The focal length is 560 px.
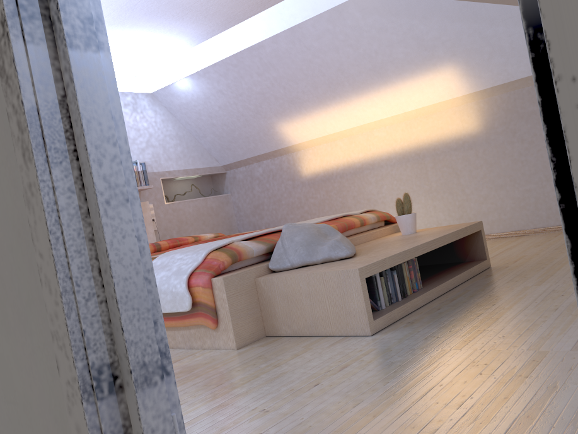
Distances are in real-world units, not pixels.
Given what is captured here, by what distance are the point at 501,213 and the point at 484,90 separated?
109 centimetres

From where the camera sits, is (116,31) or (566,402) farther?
(116,31)

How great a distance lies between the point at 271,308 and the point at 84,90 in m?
1.91

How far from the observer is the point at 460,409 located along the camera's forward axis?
4.95ft

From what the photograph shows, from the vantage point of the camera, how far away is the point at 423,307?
283 centimetres

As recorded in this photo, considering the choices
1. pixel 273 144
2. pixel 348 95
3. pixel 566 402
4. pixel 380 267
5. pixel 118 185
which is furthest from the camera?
pixel 273 144

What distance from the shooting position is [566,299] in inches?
95.1

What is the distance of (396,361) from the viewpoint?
2.04 metres

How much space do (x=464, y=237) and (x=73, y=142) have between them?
3.01 m

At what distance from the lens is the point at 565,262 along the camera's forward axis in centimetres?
325

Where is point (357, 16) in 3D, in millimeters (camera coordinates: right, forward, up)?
(575, 4642, 1676)

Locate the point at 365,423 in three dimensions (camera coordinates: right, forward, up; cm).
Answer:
(21, 155, -57)

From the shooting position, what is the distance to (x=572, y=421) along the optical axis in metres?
1.31

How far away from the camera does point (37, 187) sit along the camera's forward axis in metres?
1.04

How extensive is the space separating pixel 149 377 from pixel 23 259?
61cm

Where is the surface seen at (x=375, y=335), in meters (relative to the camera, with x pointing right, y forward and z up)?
(0.38, 2.48, -0.52)

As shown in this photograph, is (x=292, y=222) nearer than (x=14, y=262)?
No

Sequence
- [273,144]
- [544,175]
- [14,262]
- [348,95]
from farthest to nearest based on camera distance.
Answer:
1. [273,144]
2. [348,95]
3. [544,175]
4. [14,262]

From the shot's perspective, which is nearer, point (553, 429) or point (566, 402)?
point (553, 429)

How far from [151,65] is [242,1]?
1.68 meters

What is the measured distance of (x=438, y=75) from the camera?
4.83 metres

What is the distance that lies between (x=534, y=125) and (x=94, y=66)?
4304 mm

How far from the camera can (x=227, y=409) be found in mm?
1899
